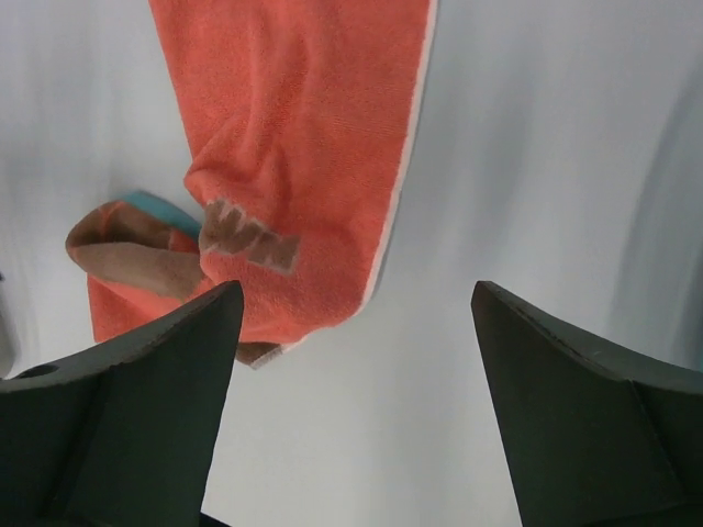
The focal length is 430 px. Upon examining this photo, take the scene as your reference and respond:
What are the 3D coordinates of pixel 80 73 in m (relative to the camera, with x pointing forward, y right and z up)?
(0.351, -0.231, 0.163)

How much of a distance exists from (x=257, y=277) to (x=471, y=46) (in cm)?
19.7

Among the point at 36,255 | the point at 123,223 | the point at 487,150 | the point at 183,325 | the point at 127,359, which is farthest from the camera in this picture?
the point at 36,255

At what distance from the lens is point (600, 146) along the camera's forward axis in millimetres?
243

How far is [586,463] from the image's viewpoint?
0.277 feet

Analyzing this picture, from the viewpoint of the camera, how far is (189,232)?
0.33 meters

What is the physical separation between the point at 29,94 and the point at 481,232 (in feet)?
1.33

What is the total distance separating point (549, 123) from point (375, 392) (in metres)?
0.21

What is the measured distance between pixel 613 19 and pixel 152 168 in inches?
13.17

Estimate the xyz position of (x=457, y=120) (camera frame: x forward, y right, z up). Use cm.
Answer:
(26.4, 6.4, 9.2)

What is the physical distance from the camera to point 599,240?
25.1 centimetres

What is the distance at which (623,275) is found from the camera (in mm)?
250

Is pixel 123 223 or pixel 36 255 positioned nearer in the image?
pixel 123 223

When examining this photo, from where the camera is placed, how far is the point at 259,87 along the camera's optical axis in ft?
0.89

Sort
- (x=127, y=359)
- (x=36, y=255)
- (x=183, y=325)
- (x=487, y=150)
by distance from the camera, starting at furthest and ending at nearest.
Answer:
(x=36, y=255) > (x=487, y=150) > (x=183, y=325) > (x=127, y=359)

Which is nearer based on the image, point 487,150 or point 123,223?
point 487,150

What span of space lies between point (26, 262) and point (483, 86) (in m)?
0.43

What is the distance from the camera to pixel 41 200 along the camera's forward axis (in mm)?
386

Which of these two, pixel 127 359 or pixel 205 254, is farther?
pixel 205 254

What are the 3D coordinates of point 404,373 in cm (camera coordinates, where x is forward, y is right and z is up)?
(29.9, 3.5, -7.6)

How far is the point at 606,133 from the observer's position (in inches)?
9.49

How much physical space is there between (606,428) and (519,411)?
4.2 cm

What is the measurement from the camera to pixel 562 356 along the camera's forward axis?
9.2 centimetres
